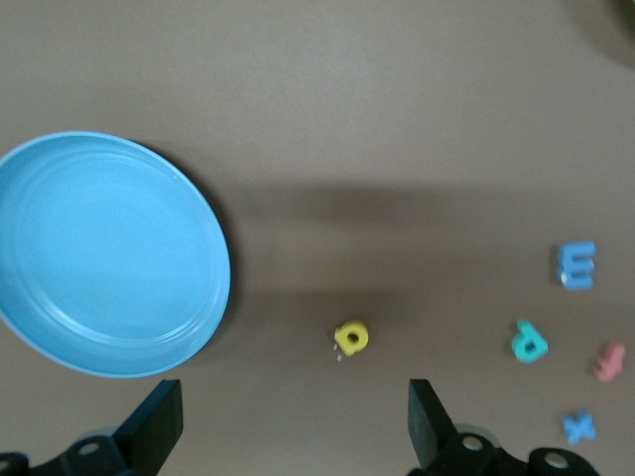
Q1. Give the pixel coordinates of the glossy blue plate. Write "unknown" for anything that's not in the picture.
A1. [60, 327]

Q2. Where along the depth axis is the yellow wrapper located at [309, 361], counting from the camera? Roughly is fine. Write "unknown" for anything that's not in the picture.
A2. unknown

